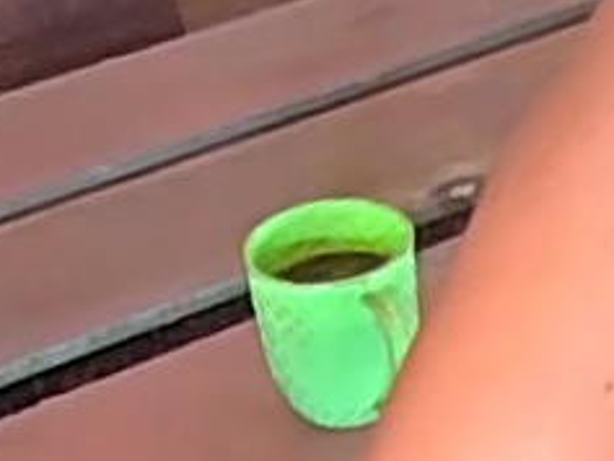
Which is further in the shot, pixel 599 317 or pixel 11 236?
pixel 11 236

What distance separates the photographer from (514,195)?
270 mm

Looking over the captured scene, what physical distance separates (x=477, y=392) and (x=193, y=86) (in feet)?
2.877

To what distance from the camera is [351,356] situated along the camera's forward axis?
2.325 ft

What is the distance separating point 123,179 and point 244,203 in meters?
0.084

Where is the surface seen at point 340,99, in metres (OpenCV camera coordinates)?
(0.022, -0.086, 1.077)

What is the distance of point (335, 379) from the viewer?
0.718 m

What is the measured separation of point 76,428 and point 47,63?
6.427 feet

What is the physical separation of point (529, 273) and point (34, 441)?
1.745ft

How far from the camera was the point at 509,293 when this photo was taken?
0.262m

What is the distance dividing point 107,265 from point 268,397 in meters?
0.185

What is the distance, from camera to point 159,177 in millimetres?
1007

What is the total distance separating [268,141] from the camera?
3.360 feet

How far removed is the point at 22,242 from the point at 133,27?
1.877 meters

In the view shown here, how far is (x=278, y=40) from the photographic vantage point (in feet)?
3.798

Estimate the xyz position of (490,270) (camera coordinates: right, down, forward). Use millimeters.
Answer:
(30, 7, 266)

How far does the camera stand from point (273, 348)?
0.719 meters

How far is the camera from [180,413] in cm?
77.2

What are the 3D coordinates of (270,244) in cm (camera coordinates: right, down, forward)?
(-1.6, 0.6, 74.2)

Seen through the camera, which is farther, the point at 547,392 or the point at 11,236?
the point at 11,236
